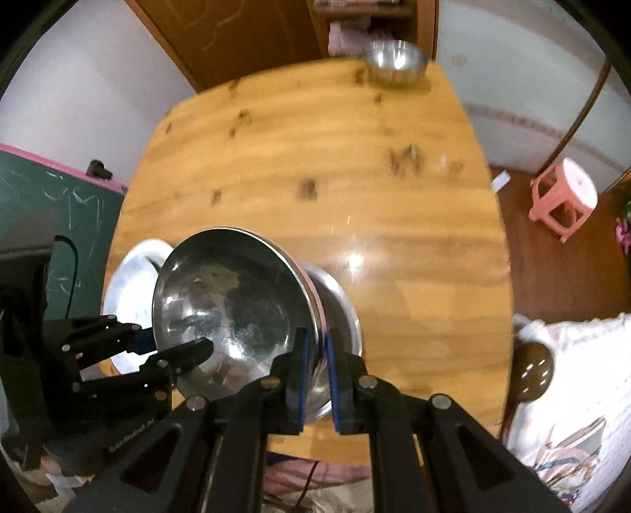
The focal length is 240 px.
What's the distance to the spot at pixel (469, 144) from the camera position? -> The spot at pixel (469, 144) sits about 25.2 cm away.
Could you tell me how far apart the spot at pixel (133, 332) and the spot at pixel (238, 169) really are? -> Around 26.9 cm.
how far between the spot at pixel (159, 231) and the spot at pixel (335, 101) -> About 35.4 cm.
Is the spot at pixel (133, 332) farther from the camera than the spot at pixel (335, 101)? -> Nope.
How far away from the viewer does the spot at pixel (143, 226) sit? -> Estimated at 34.8 cm.
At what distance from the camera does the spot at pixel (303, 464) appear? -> The camera is 28.6 cm from the spot at pixel (303, 464).
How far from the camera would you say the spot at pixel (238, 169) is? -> The camera is 32.0 cm from the spot at pixel (238, 169).
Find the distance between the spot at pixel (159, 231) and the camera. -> Around 33.2 cm.
